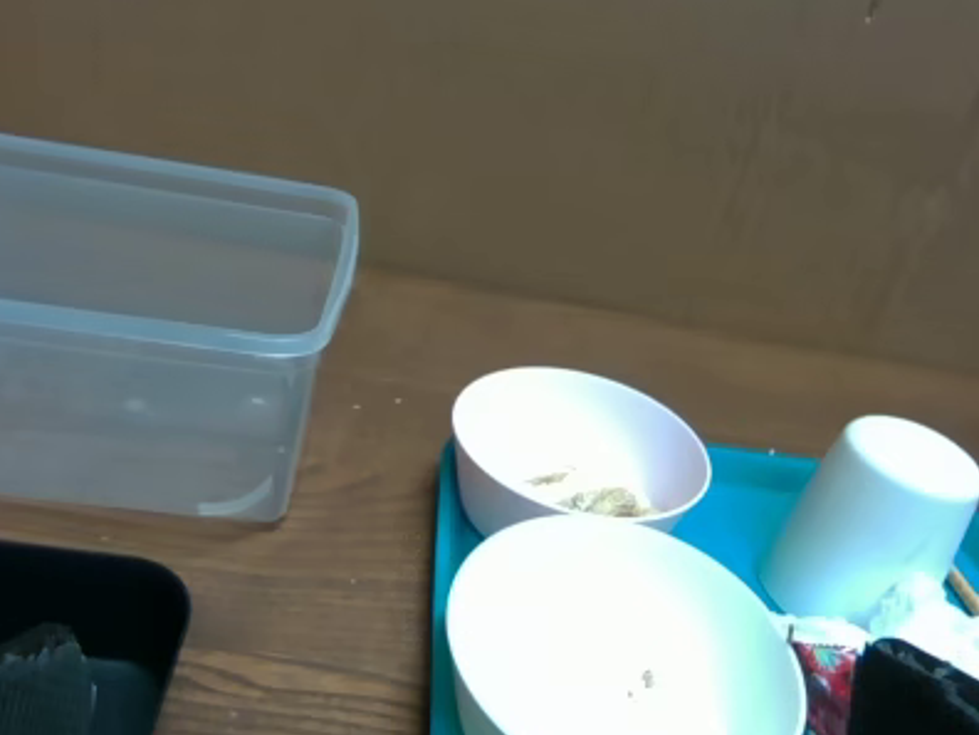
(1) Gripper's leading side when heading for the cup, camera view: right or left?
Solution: right
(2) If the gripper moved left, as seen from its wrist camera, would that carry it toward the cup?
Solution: no
